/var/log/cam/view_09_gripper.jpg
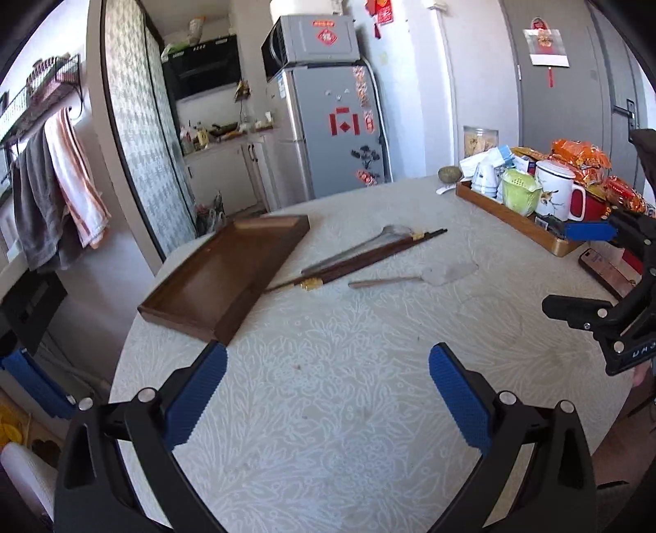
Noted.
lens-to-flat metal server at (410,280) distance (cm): 29.8
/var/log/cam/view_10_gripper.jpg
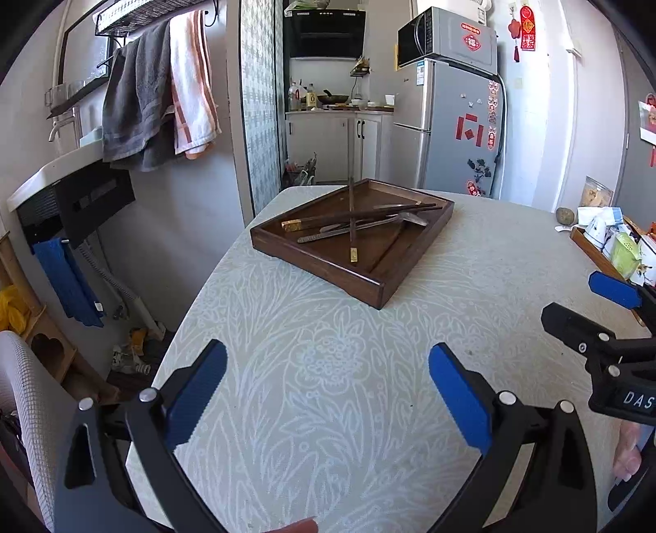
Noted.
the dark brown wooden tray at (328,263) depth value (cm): 23.7
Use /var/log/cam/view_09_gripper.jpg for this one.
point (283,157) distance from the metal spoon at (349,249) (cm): 94.0
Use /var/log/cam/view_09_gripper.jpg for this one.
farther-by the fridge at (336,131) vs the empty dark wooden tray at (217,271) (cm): 55.3
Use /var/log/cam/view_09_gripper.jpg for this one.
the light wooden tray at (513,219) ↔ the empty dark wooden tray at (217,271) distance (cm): 51.2
